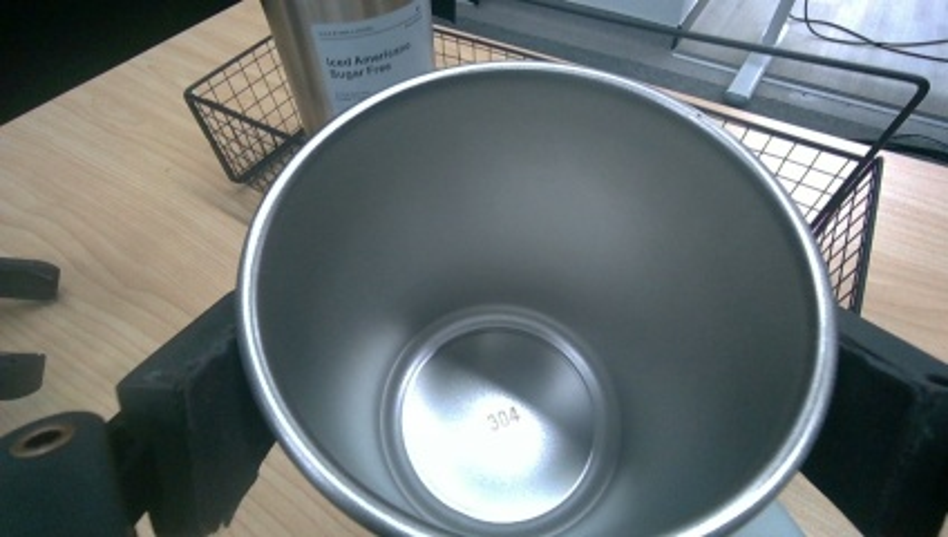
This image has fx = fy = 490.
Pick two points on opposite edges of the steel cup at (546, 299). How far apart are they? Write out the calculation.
Real size ≈ 8.0 cm
Opposite edges: (238, 299), (832, 299)
Apparent size = 832 - 238 = 594 px
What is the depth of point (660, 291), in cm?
9.3
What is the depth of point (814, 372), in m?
0.062
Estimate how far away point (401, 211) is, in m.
0.093
